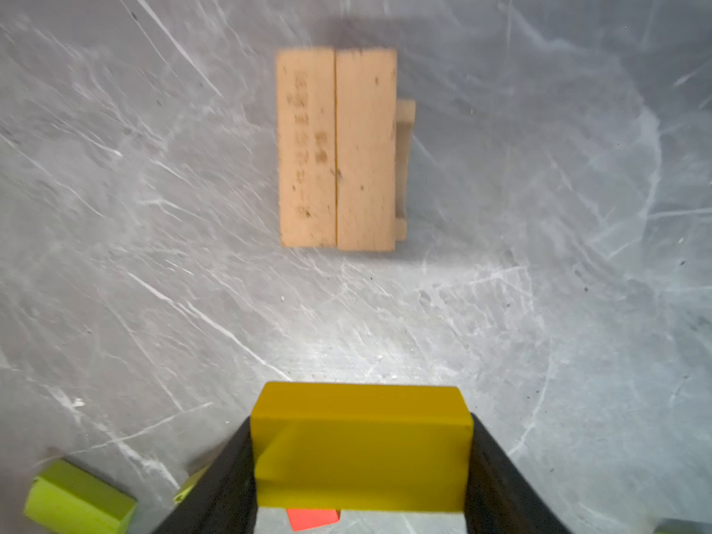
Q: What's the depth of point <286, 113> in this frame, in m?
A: 0.119 m.
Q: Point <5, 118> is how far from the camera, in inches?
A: 7.1 in.
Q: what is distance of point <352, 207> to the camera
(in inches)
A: 4.8 in.
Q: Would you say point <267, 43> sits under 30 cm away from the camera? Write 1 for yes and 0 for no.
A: 1
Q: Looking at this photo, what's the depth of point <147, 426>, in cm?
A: 19.9 cm.
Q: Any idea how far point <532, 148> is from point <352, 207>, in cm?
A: 10.8 cm.
